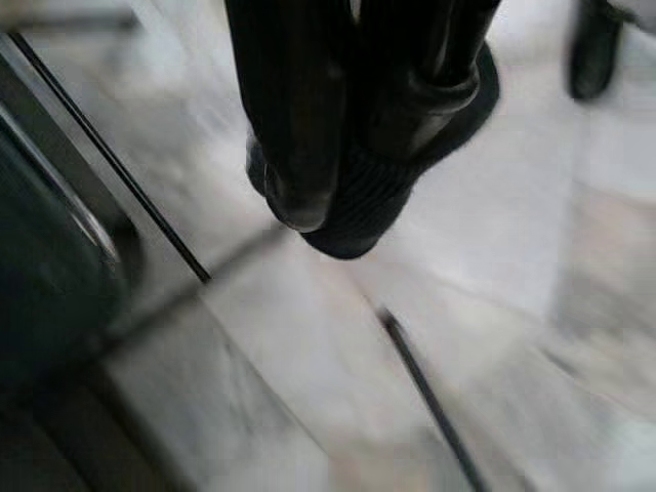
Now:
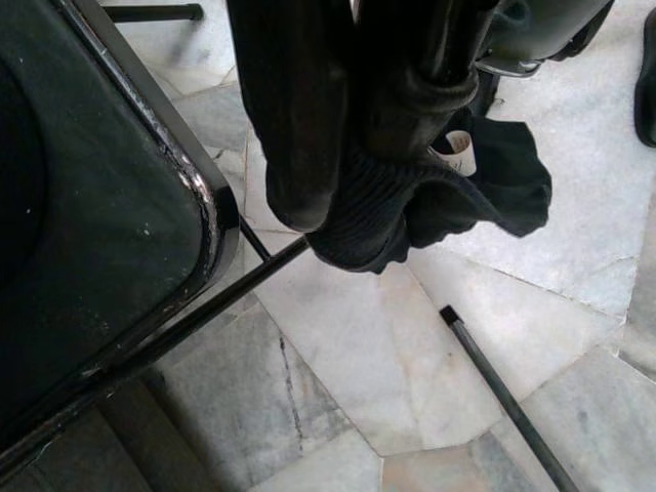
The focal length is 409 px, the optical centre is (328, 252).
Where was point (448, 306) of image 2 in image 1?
[385, 310]
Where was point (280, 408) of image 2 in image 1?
[228, 408]
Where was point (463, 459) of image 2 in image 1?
[402, 451]
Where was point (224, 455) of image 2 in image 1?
[177, 454]
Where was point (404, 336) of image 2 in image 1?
[344, 339]
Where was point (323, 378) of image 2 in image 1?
[268, 379]
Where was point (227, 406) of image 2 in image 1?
[177, 408]
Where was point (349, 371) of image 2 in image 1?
[293, 372]
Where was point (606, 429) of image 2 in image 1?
[530, 420]
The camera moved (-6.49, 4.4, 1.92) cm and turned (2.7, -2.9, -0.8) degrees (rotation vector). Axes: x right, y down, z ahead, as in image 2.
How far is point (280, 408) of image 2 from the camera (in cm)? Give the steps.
Same point in image 1: (228, 408)
Lens distortion: small
Corrected for the turn = (228, 408) rotated by (-2.7, 2.9, 0.8) degrees = (246, 427)
Disparity in x = 246 - 280 = -34 px
Pixels from centre = 246 - 328 = -82 px
Depth = (focal length * move right - pixels from centre * move ahead) / disparity = (409 * (-6.49) - (-82) * 1.92) / (-34) = (-2654.41 - (-157.44)) / (-34) = -2496.97 / (-34) = 73.4 cm
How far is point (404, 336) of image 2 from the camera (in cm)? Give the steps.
Same point in image 1: (344, 339)
Lens distortion: small
Corrected for the turn = (344, 339) rotated by (-2.7, 2.9, 0.8) degrees = (364, 360)
Disparity in x = 364 - 404 = -40 px
Pixels from centre = 364 - 328 = 36 px
Depth = (focal length * move right - pixels from centre * move ahead) / disparity = (409 * (-6.49) - 36 * 1.92) / (-40) = (-2654.41 - 69.12) / (-40) = -2723.53 / (-40) = 68.1 cm
